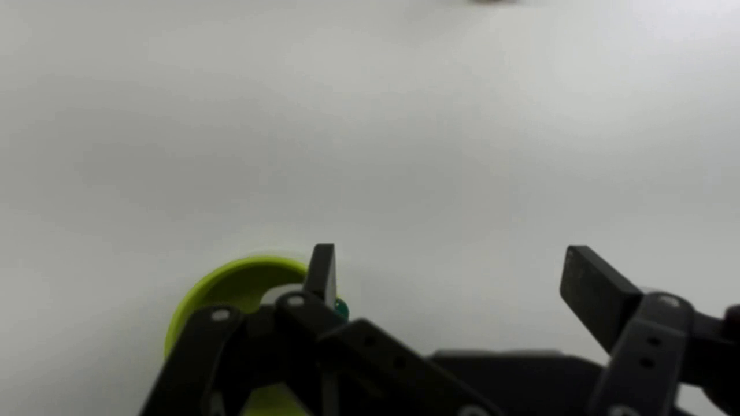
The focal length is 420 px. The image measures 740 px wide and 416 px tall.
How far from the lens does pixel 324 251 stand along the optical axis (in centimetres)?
14.8

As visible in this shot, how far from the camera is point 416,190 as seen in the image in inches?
12.36

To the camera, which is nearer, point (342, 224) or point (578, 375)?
point (578, 375)

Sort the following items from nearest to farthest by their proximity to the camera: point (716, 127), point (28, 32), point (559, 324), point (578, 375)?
point (578, 375), point (28, 32), point (559, 324), point (716, 127)

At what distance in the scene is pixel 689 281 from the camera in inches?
13.83

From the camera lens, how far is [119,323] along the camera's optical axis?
10.68 inches

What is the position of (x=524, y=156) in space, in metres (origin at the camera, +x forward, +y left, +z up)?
(0.331, -0.119, 0.042)

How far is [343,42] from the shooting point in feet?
1.013

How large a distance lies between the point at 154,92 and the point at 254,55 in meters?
0.071

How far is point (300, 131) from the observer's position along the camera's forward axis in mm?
300

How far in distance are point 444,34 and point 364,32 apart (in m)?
0.062

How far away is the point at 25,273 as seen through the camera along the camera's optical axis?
0.262 meters

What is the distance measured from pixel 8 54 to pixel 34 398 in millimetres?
216

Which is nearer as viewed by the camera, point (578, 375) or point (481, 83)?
point (578, 375)

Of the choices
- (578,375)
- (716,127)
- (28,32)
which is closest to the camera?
(578,375)

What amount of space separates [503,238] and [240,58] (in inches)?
9.14

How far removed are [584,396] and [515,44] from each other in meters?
0.309

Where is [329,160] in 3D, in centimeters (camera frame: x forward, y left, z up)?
(30.3, 3.1, 3.6)

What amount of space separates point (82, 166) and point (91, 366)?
0.416 ft

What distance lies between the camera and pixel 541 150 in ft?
1.095

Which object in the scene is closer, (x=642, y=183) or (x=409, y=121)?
(x=409, y=121)

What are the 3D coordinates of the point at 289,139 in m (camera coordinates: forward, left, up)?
(0.298, 0.058, 0.050)

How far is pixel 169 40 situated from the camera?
286 millimetres
